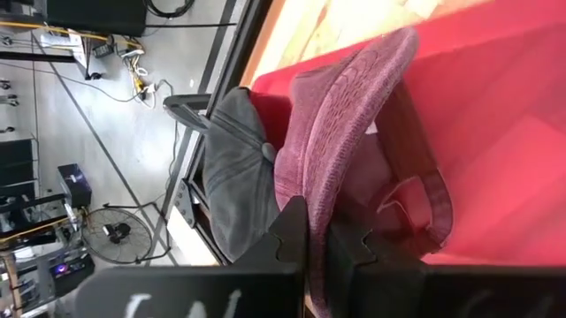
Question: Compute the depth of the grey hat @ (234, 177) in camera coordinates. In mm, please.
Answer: 231

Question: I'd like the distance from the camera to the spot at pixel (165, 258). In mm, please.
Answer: 2629

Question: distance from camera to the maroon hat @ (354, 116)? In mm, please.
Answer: 84

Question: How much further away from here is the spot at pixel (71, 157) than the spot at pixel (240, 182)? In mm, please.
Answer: 3665

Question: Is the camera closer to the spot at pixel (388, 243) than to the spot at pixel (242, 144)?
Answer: Yes.

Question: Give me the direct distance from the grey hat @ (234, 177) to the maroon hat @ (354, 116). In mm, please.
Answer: 161

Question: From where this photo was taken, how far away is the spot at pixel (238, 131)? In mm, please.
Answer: 239

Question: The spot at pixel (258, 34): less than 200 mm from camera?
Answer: No.

